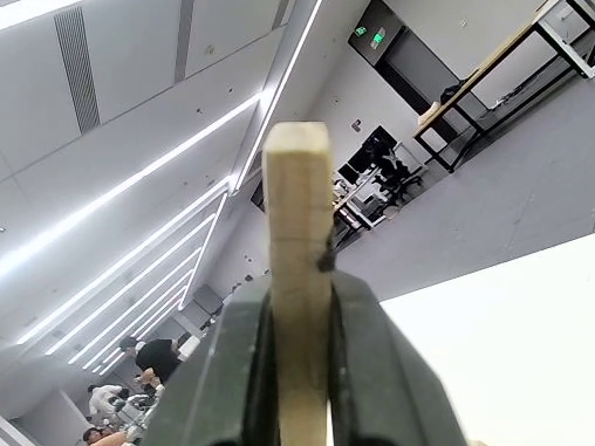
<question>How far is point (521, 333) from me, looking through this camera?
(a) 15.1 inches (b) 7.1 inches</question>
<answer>a</answer>
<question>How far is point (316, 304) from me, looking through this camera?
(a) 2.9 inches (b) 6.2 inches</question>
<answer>a</answer>
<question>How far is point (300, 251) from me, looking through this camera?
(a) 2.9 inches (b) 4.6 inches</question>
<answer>a</answer>
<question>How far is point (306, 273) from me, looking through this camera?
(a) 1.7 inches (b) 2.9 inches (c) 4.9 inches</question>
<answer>b</answer>
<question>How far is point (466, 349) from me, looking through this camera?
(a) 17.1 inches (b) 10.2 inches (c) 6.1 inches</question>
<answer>a</answer>
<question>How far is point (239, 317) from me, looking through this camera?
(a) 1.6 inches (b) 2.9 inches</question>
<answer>b</answer>
